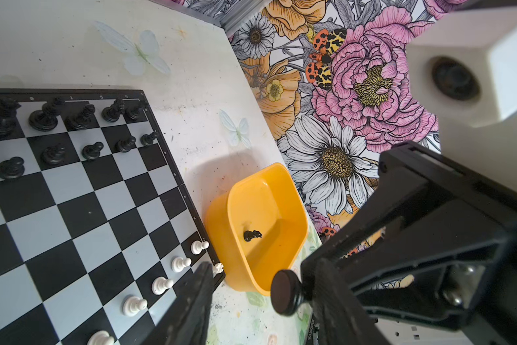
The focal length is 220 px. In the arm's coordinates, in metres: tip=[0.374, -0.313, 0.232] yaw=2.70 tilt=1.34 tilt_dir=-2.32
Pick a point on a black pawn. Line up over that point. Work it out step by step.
Black pawn: pixel (10, 169)
Going straight down, the gripper lands at: (69, 319)
Gap right in the picture ≈ -0.091 m
Gap up in the picture ≈ 0.084 m
Picture right, in the arm's axes = (cos(yaw), sin(yaw)) = (cos(2.70), sin(2.70)) = (-0.904, 0.427)
Picture up, in the arm's axes = (-sin(yaw), cos(yaw)) = (-0.427, -0.904)
Move = gap right × picture right + gap up × picture up = -0.091 × (-0.904, 0.427) + 0.084 × (-0.427, -0.904) = (0.046, -0.115) m
Goal = tip + move = (0.374, -0.313) + (0.046, -0.115) = (0.420, -0.428) m
Distance to move = √(0.046² + (-0.115)²) = 0.124 m
Lined up before moving (within 0.02 m)? 0.124 ≥ 0.02, so no
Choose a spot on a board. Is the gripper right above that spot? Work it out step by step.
Board: pixel (70, 235)
Going straight down, the gripper lands at: (69, 319)
Gap right in the picture ≈ -0.029 m
Gap up in the picture ≈ 0.056 m
Picture right, in the arm's axes = (cos(yaw), sin(yaw)) = (cos(2.70), sin(2.70)) = (-0.904, 0.427)
Picture up, in the arm's axes = (-sin(yaw), cos(yaw)) = (-0.427, -0.904)
Move = gap right × picture right + gap up × picture up = -0.029 × (-0.904, 0.427) + 0.056 × (-0.427, -0.904) = (0.002, -0.063) m
Goal = tip + move = (0.374, -0.313) + (0.002, -0.063) = (0.376, -0.376) m
Distance to move = √(0.002² + (-0.063)²) = 0.063 m
Lined up (within 0.02 m)? 0.063 ≥ 0.02, so no
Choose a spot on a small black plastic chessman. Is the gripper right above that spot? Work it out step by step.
Small black plastic chessman: pixel (43, 120)
Going straight down, the gripper lands at: (69, 319)
Gap right in the picture ≈ -0.095 m
Gap up in the picture ≈ 0.134 m
Picture right, in the arm's axes = (cos(yaw), sin(yaw)) = (cos(2.70), sin(2.70)) = (-0.904, 0.427)
Picture up, in the arm's axes = (-sin(yaw), cos(yaw)) = (-0.427, -0.904)
Move = gap right × picture right + gap up × picture up = -0.095 × (-0.904, 0.427) + 0.134 × (-0.427, -0.904) = (0.029, -0.162) m
Goal = tip + move = (0.374, -0.313) + (0.029, -0.162) = (0.403, -0.475) m
Distance to move = √(0.029² + (-0.162)²) = 0.165 m
Lined up (within 0.02 m)? 0.165 ≥ 0.02, so no
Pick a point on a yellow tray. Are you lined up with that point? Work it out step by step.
Yellow tray: pixel (261, 205)
Going straight down, the gripper lands at: (69, 319)
Gap right in the picture ≈ 0.271 m
Gap up in the picture ≈ 0.215 m
Picture right, in the arm's axes = (cos(yaw), sin(yaw)) = (cos(2.70), sin(2.70)) = (-0.904, 0.427)
Picture up, in the arm's axes = (-sin(yaw), cos(yaw)) = (-0.427, -0.904)
Move = gap right × picture right + gap up × picture up = 0.271 × (-0.904, 0.427) + 0.215 × (-0.427, -0.904) = (-0.337, -0.079) m
Goal = tip + move = (0.374, -0.313) + (-0.337, -0.079) = (0.037, -0.392) m
Distance to move = √((-0.337)² + (-0.079)²) = 0.346 m
Lined up (within 0.02 m)? 0.346 ≥ 0.02, so no
